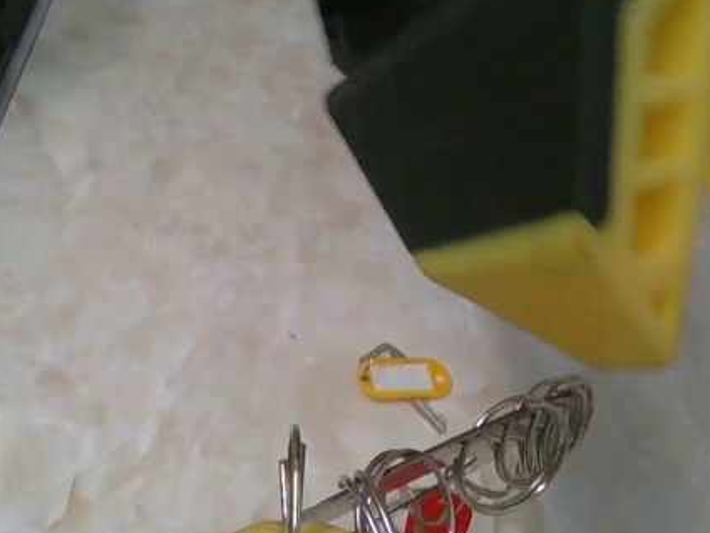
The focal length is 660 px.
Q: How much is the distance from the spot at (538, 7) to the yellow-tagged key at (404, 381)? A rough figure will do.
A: 26 centimetres
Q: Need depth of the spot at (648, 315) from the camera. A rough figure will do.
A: 10 centimetres
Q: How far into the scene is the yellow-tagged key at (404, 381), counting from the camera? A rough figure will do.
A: 32 centimetres
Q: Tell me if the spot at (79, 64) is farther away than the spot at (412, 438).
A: yes
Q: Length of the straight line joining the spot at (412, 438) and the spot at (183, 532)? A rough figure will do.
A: 11 centimetres
